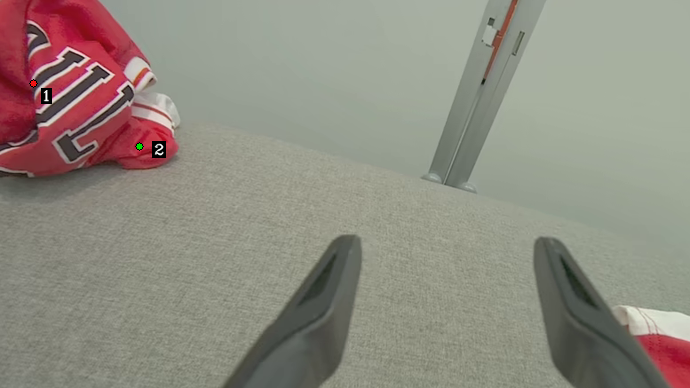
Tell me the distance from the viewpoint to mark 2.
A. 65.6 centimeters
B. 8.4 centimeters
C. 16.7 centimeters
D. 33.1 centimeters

D.

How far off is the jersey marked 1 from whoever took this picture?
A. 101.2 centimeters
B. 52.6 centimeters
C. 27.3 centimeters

C.

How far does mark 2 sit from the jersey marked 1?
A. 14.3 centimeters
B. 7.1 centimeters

B.

